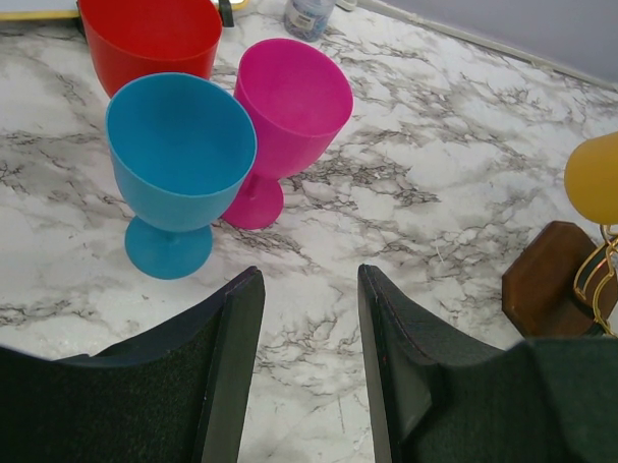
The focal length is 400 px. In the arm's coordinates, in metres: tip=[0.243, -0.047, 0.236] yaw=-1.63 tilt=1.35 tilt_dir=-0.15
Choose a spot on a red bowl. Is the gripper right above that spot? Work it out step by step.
Red bowl: at (150, 24)
Spot straight below the gripper: (221, 356)
Offset right in the picture ≈ -0.093 m
Offset up in the picture ≈ 0.203 m
Picture right, in the arm's axes = (cos(yaw), sin(yaw)) = (cos(-1.63), sin(-1.63)) = (-0.059, -0.998)
Picture up, in the arm's axes = (-sin(yaw), cos(yaw)) = (0.998, -0.059)
Move = offset right × picture right + offset up × picture up = -0.093 × (-0.059, -0.998) + 0.203 × (0.998, -0.059) = (0.208, 0.081) m
Goal = tip + move = (0.243, -0.047) + (0.208, 0.081) = (0.451, 0.034) m
Distance to move = √(0.208² + 0.081²) = 0.223 m
Lined up (within 0.02 m)? 0.223 ≥ 0.02, so no
